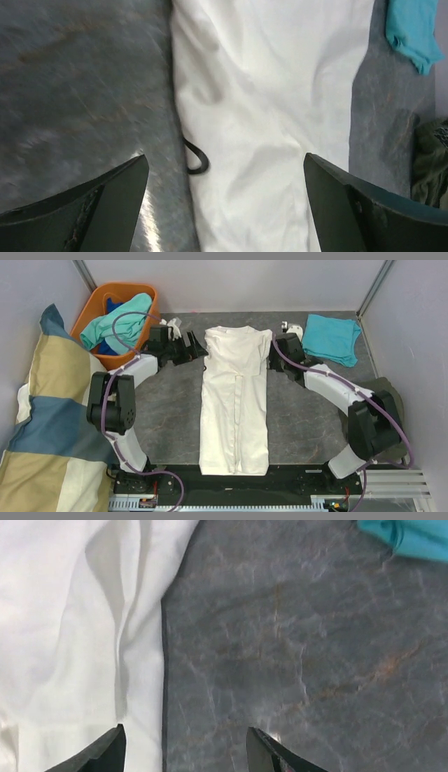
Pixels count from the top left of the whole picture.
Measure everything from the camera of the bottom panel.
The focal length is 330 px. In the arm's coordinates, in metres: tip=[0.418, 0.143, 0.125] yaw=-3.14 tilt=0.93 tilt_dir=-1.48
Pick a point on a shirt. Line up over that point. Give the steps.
Shirt: pixel (29, 613)
Going straight down, the gripper lands at: (203, 725)
Offset right in the image ≈ -0.135 m
Offset up in the image ≈ 0.088 m
Image right, in the arm's axes = (cos(yaw), sin(yaw)) = (cos(-3.14), sin(-3.14)) = (-1.000, -0.002)
Image up, in the arm's axes = (-sin(yaw), cos(yaw)) = (0.002, -1.000)
Move = offset right × image right + offset up × image up = -0.135 × (-1.000, -0.002) + 0.088 × (0.002, -1.000) = (0.135, -0.088) m
New position = tip + move = (0.418, 0.143) + (0.135, -0.088) = (0.553, 0.055) m
Distance to move = √(0.135² + (-0.088)²) = 0.161 m
Lined up already (within 0.02 m)? 0.161 ≥ 0.02, so no
